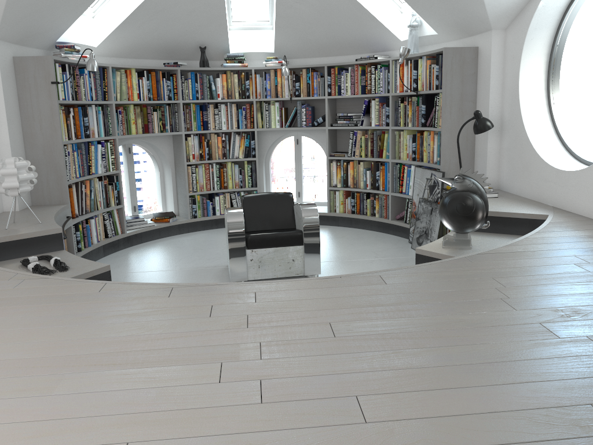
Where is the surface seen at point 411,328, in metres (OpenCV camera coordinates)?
(0.43, 0.45, 1.93)

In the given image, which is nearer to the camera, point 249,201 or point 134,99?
point 249,201

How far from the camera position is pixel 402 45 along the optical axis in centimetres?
600

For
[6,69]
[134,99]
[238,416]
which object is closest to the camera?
[238,416]

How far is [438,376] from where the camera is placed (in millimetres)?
1575

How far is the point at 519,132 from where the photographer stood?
4543 mm

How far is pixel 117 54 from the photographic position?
19.6 ft

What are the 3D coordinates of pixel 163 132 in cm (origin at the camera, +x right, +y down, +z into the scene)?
(-163, -91, 626)

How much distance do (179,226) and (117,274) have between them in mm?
1607

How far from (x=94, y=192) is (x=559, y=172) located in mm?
4462

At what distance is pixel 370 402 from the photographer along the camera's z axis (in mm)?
1450

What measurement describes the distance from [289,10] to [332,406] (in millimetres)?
5363

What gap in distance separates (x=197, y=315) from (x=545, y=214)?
2834 mm

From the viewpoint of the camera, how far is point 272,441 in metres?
1.29

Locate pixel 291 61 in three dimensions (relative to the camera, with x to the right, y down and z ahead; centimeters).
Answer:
(-7, -193, 681)

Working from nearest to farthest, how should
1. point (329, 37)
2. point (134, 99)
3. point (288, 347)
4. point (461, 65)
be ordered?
point (288, 347) < point (461, 65) < point (134, 99) < point (329, 37)

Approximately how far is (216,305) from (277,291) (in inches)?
11.5

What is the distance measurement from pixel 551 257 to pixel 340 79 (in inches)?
162

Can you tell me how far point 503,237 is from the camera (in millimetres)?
3848

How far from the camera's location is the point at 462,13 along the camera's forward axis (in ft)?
15.5

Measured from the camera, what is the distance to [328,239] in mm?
6028

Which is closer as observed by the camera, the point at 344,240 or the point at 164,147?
the point at 344,240

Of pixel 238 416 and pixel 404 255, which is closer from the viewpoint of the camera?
pixel 238 416
